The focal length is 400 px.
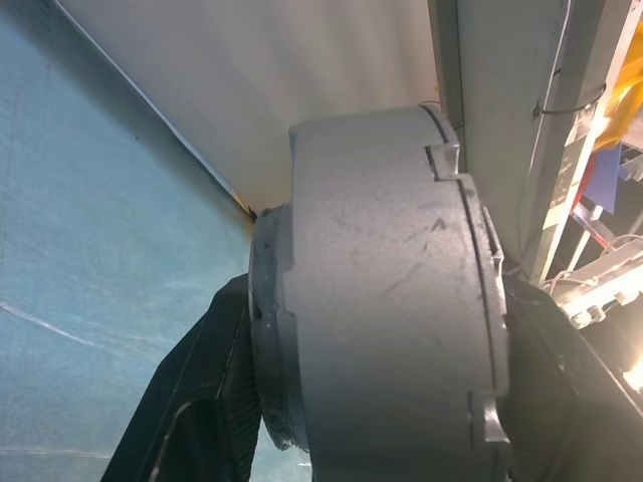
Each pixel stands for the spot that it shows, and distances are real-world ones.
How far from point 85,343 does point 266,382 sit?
191 millimetres

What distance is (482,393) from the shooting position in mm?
61

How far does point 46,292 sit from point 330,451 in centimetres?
21.4

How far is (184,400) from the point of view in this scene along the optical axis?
2.38 inches

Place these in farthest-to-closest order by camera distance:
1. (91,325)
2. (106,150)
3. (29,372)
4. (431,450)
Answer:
(106,150) → (91,325) → (29,372) → (431,450)

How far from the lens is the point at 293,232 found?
0.225 ft

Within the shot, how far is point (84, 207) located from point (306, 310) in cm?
29.7

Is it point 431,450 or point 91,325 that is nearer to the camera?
point 431,450

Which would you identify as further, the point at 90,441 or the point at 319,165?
the point at 90,441

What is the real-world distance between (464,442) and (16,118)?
35.3 centimetres

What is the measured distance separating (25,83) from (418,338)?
0.401 metres

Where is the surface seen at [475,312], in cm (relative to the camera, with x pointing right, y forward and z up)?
(2.5, 6.3, -1.1)

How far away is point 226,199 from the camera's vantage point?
78.5 centimetres

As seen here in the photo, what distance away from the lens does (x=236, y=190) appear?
0.845m

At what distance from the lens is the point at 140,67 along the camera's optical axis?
1.986 feet

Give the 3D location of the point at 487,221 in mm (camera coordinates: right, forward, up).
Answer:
(30, 71, 4)

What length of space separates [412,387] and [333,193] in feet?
0.116

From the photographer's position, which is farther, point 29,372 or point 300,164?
point 29,372

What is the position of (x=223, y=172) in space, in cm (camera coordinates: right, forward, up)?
(-20.3, 80.2, 14.8)

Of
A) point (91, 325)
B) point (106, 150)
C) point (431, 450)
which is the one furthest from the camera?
point (106, 150)

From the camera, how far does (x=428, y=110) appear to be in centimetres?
8.3

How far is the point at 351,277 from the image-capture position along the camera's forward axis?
0.213ft

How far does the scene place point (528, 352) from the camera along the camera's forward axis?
0.068 meters
